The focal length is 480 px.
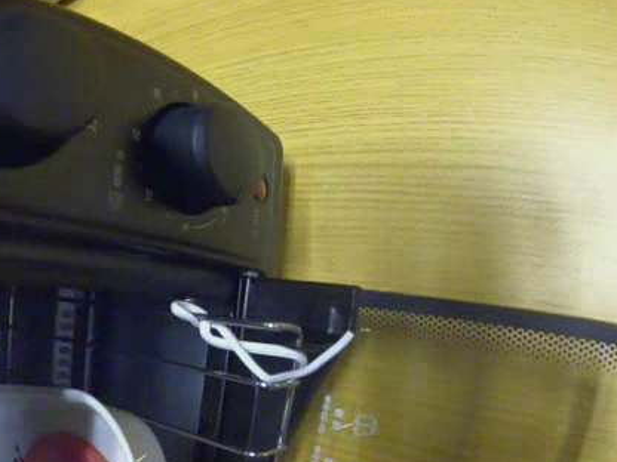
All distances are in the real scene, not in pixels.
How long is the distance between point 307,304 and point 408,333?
4.8cm

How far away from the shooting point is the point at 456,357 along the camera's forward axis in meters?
0.17

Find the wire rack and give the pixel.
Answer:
(217, 455)

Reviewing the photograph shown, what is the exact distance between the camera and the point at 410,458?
0.532 feet

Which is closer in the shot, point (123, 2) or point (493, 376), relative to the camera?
point (493, 376)

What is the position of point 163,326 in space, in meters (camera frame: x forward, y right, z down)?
(0.162, -0.051, 0.039)

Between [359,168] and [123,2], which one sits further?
[123,2]

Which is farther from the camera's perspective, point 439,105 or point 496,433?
point 439,105

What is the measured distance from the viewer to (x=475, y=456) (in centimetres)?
15.5

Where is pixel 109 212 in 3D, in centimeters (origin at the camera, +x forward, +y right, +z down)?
(10.8, -4.6, -0.6)

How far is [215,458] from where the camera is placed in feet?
0.46

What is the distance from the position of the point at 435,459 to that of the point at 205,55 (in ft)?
0.89

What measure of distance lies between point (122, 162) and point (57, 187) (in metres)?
0.02

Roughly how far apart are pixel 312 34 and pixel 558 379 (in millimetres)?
225

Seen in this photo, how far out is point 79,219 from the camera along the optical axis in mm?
100

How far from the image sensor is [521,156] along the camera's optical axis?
0.19m

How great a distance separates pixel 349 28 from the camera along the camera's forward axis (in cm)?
24.6

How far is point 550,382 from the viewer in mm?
156
